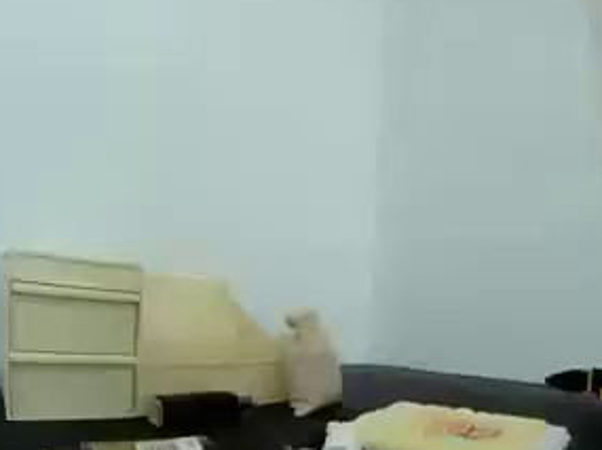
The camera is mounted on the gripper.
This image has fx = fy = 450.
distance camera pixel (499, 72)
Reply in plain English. That's 81 cm.
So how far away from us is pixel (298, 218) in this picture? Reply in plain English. Depth: 84 cm.
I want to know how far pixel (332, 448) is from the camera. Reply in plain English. It's 28 cm away.
